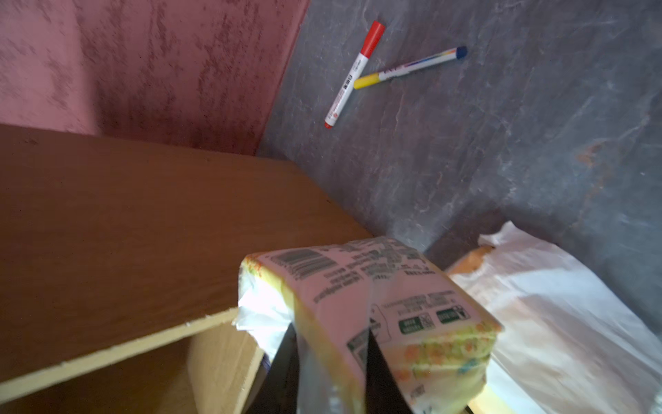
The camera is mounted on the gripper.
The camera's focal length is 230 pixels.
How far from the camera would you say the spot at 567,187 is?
Roughly 7.3 inches from the viewpoint.
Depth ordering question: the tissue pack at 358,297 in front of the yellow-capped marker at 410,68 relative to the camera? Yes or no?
yes
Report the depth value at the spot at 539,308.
Depth: 6.5 inches.
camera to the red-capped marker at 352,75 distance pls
Depth: 12.8 inches.
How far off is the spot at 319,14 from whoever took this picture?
15.5 inches or so.
